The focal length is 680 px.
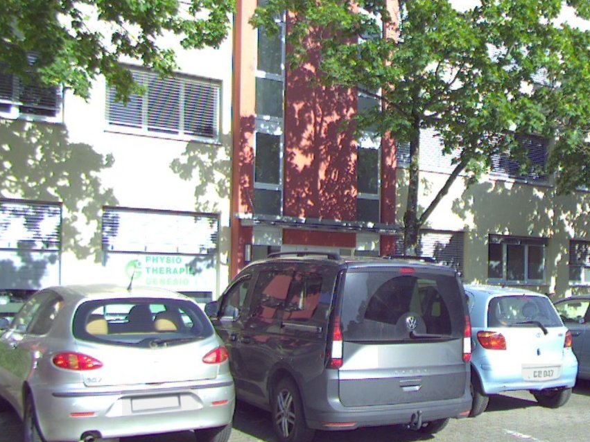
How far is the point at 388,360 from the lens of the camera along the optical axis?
6081mm

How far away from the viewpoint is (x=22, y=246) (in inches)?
635

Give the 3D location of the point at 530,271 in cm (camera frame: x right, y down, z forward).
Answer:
(829, 170, 2346)

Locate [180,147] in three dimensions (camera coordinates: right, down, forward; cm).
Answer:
(-287, -174, 1766)

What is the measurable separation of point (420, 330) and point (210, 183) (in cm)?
1232

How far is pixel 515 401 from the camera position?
27.3 ft

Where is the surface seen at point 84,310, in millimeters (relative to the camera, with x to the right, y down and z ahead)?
(-1761, 735, 5830)

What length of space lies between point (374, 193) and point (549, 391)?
11.9 metres

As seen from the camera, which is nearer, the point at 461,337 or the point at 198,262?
the point at 461,337

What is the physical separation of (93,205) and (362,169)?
8169 mm

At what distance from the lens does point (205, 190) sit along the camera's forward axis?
58.8ft

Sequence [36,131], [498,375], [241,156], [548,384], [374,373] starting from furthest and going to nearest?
[241,156], [36,131], [548,384], [498,375], [374,373]

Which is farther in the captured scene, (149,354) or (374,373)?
(374,373)

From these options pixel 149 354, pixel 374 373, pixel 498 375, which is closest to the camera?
pixel 149 354

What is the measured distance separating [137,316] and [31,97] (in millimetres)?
11069

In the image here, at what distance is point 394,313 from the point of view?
610 cm

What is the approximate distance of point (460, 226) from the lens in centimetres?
2196

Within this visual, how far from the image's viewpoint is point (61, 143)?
16.4 metres

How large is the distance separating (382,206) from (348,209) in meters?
1.20

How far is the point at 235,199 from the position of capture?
17814mm

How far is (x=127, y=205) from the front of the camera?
17.2m

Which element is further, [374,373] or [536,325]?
[536,325]

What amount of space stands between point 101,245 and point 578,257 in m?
16.9
